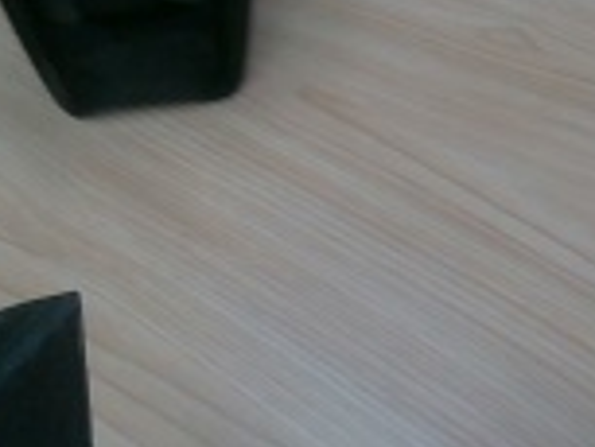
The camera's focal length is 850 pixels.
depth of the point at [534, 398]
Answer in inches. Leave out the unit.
7.1
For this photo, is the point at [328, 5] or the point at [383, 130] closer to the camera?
point at [383, 130]
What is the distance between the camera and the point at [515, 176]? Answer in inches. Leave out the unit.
9.0
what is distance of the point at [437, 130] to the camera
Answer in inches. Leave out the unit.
9.7
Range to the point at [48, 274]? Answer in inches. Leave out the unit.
8.7
